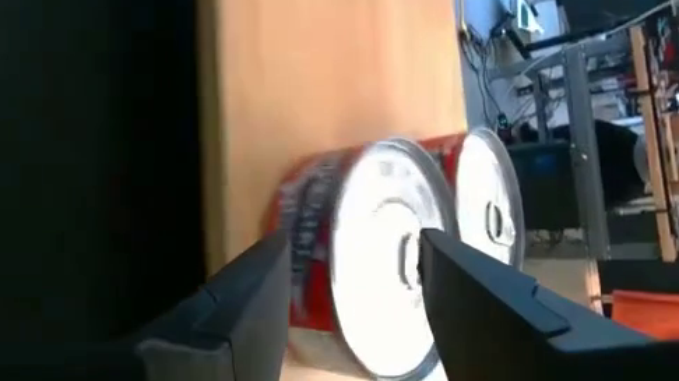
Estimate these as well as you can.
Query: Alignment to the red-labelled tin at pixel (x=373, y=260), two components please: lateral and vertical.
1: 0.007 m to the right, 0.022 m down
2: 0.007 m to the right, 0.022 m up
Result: 1
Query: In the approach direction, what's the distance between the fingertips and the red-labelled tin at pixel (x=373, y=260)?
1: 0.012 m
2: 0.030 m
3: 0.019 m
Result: 2
